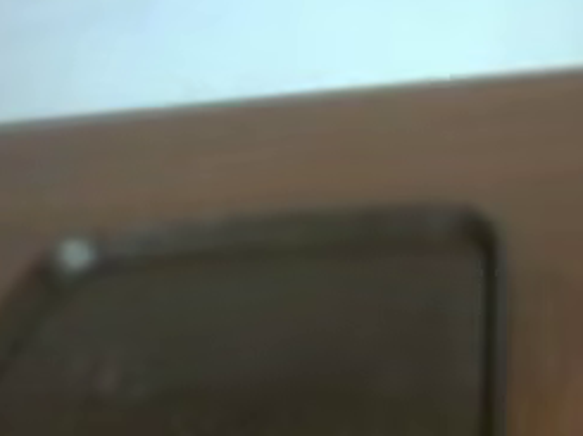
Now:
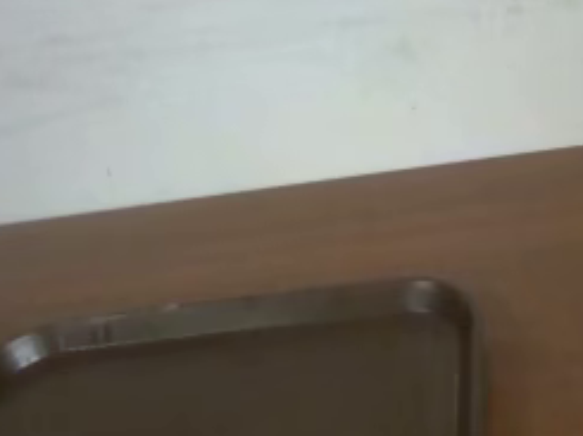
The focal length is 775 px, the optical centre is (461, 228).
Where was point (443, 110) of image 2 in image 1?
[469, 26]
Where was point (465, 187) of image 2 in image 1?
[488, 105]
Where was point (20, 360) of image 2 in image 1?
[74, 265]
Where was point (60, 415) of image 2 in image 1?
[113, 318]
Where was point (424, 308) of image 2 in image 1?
[450, 230]
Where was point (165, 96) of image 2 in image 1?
[194, 2]
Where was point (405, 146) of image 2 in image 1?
[430, 60]
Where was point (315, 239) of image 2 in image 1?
[343, 153]
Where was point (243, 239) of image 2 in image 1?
[273, 149]
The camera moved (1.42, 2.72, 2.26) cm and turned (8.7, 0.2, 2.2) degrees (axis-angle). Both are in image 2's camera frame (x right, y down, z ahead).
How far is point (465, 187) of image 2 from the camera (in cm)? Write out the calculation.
In image 1: (488, 105)
Lens distortion: small
Corrected for the turn = (488, 105) rotated by (-8.7, -0.2, -2.2) degrees = (483, 223)
Disparity in y = 223 − 187 = 36 px
Pixels from centre = 223 − 228 = -5 px
Depth = (focal length × move down − pixels from centre × move ahead) ÷ disparity = (775 × 2.72 − (-5) × 2.26) ÷ 36 = (2108 − (-11.3)) ÷ 36 = 2119.3 ÷ 36 = 58.9 cm
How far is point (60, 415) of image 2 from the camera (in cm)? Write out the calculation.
In image 1: (113, 318)
Lens distortion: small
Corrected for the turn = (113, 318) rotated by (-8.7, -0.2, -2.2) degrees = (105, 455)
Disparity in x = 105 − 60 = 45 px
Pixels from centre = 105 − 461 = -356 px
Depth = (focal length × move right − pixels from centre × move ahead) ÷ disparity = (775 × 1.42 − (-356) × 2.26) ÷ 45 = (1100.5 − (-804.56)) ÷ 45 = 1905.06 ÷ 45 = 42.3 cm
